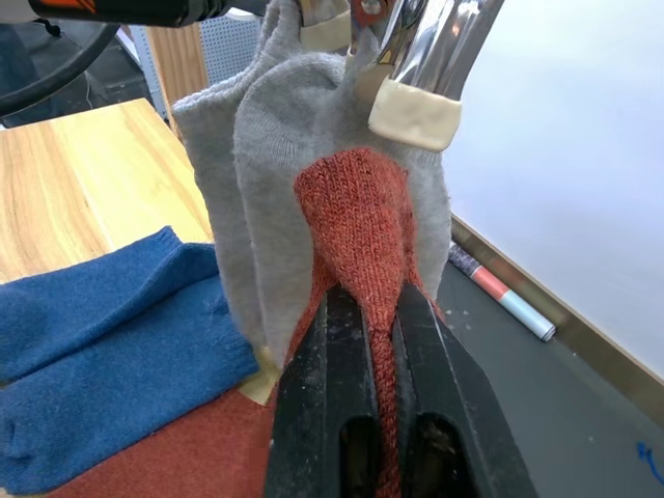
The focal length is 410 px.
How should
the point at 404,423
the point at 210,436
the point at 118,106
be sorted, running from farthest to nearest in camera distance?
the point at 118,106 → the point at 210,436 → the point at 404,423

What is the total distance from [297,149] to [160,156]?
340 millimetres

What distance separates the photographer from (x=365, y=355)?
0.210 feet

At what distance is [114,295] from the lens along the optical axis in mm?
276

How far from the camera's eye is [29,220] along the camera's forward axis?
341mm

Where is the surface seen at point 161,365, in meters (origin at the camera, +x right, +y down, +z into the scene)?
(-0.105, 0.074, 0.246)

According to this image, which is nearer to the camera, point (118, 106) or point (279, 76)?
point (279, 76)

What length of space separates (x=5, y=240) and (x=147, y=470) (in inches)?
9.43

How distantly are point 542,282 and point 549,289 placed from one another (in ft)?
0.082

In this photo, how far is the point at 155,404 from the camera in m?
0.230

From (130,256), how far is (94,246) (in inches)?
1.73

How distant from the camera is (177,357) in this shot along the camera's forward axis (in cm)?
25.1

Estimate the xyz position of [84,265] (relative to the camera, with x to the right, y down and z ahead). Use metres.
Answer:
(-0.184, 0.015, 0.297)

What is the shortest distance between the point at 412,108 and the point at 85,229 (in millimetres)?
326

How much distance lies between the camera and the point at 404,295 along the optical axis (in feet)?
0.252

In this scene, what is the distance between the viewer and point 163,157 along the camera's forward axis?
41.1 centimetres

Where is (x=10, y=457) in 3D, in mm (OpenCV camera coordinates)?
(-163, 107, 202)

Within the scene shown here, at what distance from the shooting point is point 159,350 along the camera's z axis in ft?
0.830

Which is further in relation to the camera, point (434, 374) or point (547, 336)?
point (547, 336)

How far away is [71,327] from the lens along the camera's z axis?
0.257 meters

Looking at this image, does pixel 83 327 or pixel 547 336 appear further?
pixel 547 336

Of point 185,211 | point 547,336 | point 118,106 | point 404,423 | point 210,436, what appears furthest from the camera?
point 547,336
